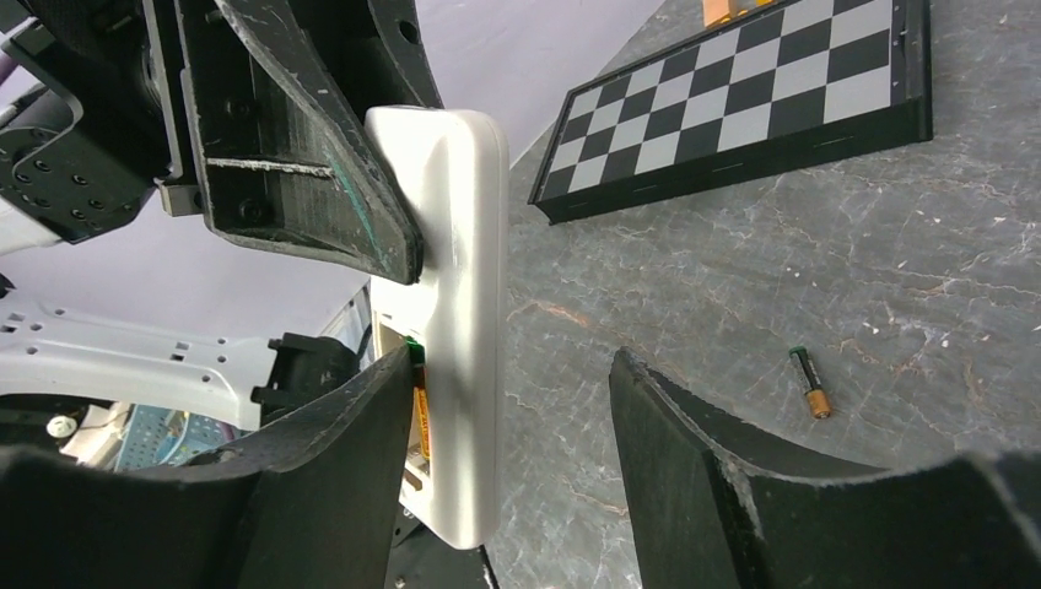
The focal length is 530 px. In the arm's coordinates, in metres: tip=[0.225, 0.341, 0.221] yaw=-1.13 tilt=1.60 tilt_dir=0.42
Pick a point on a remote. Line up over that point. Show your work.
Remote: pixel (460, 282)
Spot straight below the gripper: (512, 355)
Error right in the image ≈ 0.008 m, ignoring height (the point only appears left of the landing spot because of the viewpoint)
Error up in the image ≈ 0.002 m
Image right, in the arm's axes = (cos(yaw), sin(yaw)) = (cos(-1.13), sin(-1.13)) = (0.427, -0.904)
Image up, in the arm's axes = (-sin(yaw), cos(yaw)) = (0.904, 0.427)
Move = error right × image right + error up × image up = 0.008 × (0.427, -0.904) + 0.002 × (0.904, 0.427) = (0.005, -0.006) m
Target = tip + move = (0.225, 0.341) + (0.005, -0.006) = (0.230, 0.335) m
Distance to move = √(0.005² + (-0.006)²) = 0.008 m
Lined up before moving (within 0.02 m)? 0.008 < 0.02, so yes
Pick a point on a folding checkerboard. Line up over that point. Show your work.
Folding checkerboard: pixel (750, 103)
Spot straight below the gripper: (512, 355)
Error right in the image ≈ 0.088 m
Error up in the image ≈ 0.279 m
Image right, in the arm's axes = (cos(yaw), sin(yaw)) = (cos(-1.13), sin(-1.13)) = (0.427, -0.904)
Image up, in the arm's axes = (-sin(yaw), cos(yaw)) = (0.904, 0.427)
Move = error right × image right + error up × image up = 0.088 × (0.427, -0.904) + 0.279 × (0.904, 0.427) = (0.290, 0.040) m
Target = tip + move = (0.225, 0.341) + (0.290, 0.040) = (0.515, 0.381) m
Distance to move = √(0.290² + 0.040²) = 0.293 m
Lined up before moving (within 0.02 m)? 0.293 ≥ 0.02, so no
